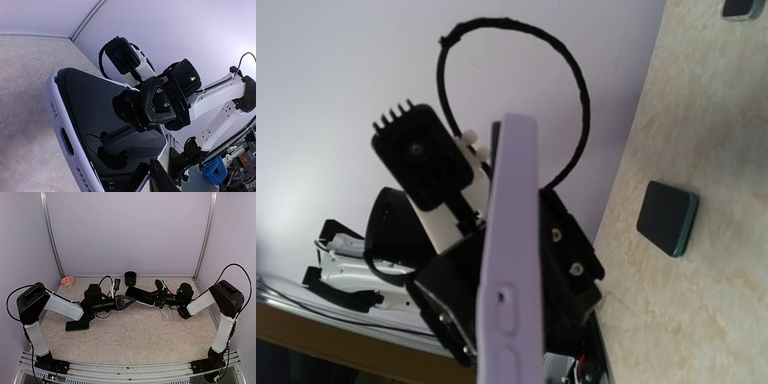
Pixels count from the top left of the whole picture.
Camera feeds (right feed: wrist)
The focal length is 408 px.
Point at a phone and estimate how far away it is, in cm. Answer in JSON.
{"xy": [511, 264], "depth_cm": 8.2}
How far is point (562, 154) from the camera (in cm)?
77.6
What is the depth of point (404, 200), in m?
0.29
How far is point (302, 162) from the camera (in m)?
0.82
